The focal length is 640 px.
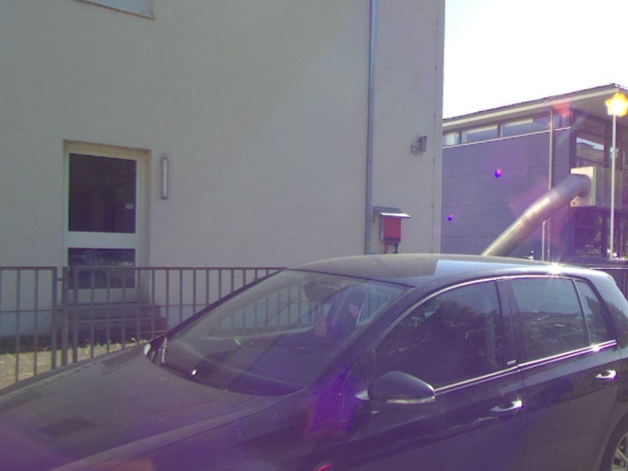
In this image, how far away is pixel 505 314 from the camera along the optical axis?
311 cm

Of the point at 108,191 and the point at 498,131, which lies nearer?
the point at 108,191

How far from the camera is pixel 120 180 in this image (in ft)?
44.9

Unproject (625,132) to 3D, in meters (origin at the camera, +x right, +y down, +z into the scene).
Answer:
(12.72, -4.08, 25.02)

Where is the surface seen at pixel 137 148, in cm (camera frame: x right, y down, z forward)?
(-291, -140, 1130)

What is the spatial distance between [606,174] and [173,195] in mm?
16673

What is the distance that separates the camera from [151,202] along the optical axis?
36.6 ft

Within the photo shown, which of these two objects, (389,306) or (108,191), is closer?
(389,306)

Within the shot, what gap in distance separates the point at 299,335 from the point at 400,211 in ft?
33.6

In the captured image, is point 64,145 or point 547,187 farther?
point 547,187

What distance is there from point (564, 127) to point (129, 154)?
17016 mm

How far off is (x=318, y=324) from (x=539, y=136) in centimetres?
2249

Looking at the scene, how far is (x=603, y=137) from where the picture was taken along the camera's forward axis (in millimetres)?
25804

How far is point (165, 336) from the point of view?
3.58 metres

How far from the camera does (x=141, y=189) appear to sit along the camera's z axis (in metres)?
11.3

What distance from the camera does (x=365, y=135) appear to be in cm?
1357

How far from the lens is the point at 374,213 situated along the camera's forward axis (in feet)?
45.0

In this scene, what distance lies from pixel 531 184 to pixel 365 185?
12.7m

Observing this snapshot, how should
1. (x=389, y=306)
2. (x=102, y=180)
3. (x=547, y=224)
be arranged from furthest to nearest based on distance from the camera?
(x=547, y=224), (x=102, y=180), (x=389, y=306)

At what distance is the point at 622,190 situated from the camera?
22.5 m

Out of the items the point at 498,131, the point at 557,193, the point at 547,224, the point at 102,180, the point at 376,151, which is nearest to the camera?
the point at 376,151

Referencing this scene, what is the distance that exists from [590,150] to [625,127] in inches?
64.0

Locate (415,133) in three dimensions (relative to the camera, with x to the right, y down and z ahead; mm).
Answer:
(2307, -2208, 14362)
